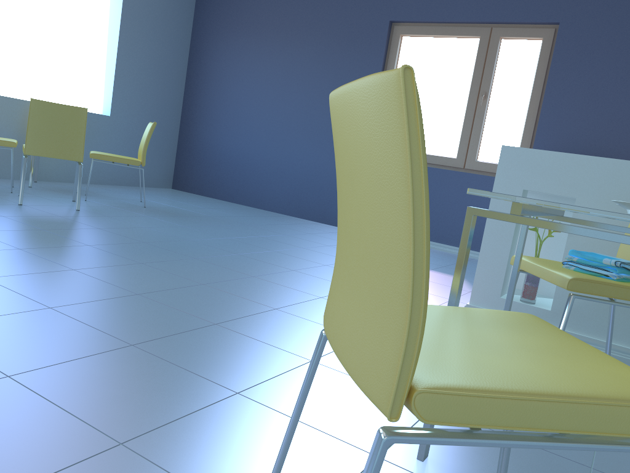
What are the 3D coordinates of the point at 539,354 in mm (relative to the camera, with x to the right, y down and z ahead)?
(318, 166, 771)

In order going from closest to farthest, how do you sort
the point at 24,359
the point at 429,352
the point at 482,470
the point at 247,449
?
the point at 429,352 < the point at 247,449 < the point at 482,470 < the point at 24,359

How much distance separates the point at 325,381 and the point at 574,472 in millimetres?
640

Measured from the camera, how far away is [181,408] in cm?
123

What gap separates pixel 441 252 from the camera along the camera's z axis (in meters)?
4.76

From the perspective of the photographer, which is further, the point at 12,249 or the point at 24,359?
the point at 12,249

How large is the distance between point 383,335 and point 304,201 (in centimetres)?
498

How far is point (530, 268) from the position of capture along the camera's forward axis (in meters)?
1.85

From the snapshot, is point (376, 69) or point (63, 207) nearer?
point (63, 207)

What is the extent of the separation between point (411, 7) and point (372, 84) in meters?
4.79

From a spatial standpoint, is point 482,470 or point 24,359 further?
point 24,359

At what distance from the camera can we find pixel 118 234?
3152 mm

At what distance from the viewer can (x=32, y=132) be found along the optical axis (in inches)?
141

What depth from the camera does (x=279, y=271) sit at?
2.87m

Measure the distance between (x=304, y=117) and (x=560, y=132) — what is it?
95.0 inches

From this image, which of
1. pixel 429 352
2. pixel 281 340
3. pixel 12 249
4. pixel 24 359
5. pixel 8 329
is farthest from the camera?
pixel 12 249

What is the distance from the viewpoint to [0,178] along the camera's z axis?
4.80 meters

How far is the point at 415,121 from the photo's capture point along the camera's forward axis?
55cm

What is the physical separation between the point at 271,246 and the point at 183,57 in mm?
3620

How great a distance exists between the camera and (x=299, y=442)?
3.83ft

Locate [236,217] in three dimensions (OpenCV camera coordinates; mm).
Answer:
(-698, -172, 4853)

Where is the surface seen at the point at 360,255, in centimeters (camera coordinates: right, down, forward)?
(6, 2, 69)

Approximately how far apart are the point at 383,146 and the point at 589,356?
0.47 metres
